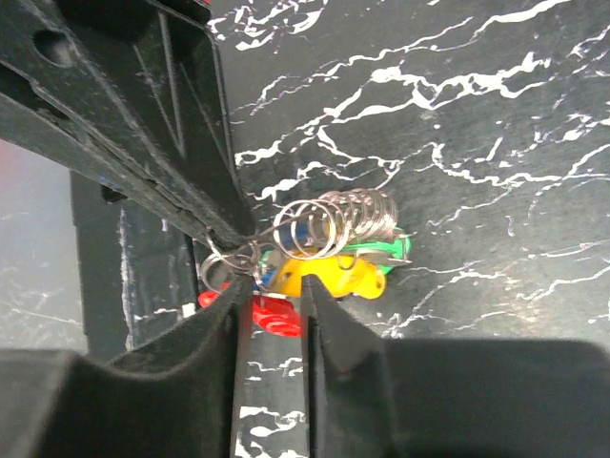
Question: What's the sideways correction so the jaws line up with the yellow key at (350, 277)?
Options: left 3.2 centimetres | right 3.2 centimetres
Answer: right 3.2 centimetres

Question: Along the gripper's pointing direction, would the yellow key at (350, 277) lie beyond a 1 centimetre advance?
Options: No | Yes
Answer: Yes

